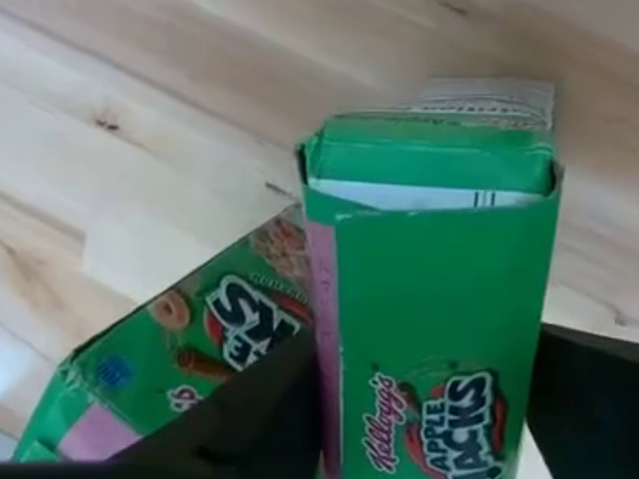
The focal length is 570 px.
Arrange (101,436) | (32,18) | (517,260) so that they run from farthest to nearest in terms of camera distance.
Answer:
(32,18), (101,436), (517,260)

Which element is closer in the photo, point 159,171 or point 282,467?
point 282,467

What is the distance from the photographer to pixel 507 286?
74 millimetres

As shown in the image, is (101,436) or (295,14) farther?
(295,14)

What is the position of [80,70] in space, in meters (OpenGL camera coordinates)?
(-0.096, 0.068, -0.237)

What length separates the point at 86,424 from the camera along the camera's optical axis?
11.6 cm

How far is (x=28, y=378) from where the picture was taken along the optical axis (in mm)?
317

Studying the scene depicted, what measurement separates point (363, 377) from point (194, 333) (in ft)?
0.227

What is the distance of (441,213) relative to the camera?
0.072 metres

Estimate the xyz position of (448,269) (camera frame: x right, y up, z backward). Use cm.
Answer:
(1.7, -0.4, -7.4)

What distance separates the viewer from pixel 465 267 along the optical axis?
7.4cm

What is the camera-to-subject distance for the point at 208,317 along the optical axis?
0.145 meters

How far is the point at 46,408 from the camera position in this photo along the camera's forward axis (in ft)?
0.389

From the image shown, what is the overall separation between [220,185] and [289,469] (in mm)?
167

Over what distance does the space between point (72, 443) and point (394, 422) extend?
0.233ft

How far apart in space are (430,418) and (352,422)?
0.038 ft

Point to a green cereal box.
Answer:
[436,377]

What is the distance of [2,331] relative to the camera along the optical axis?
0.311 m
